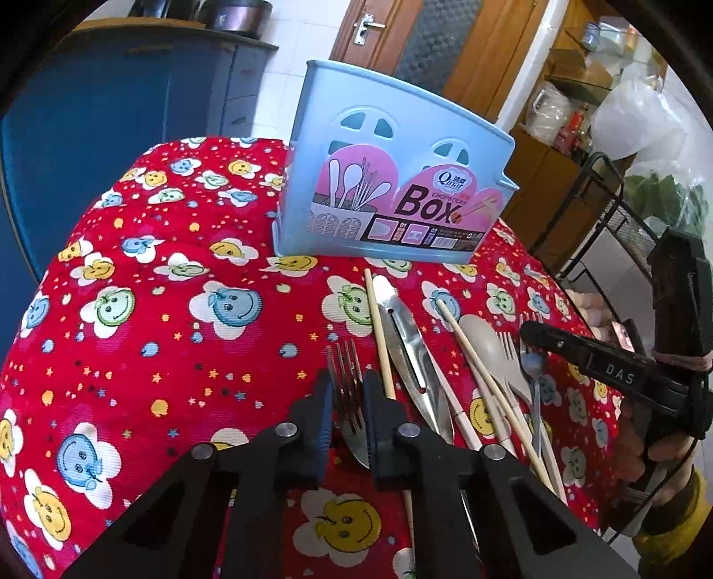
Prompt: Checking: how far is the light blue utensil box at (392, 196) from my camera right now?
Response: 16.9 cm

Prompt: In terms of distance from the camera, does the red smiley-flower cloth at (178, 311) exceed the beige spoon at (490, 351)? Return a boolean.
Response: false

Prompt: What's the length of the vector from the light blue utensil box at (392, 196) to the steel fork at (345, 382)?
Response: 12.0 cm

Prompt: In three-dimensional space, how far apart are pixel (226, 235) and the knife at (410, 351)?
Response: 16.3 cm

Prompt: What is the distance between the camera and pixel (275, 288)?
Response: 15.4 cm

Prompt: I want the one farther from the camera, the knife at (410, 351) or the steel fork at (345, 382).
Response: the knife

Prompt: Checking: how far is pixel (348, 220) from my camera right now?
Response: 18.0 cm

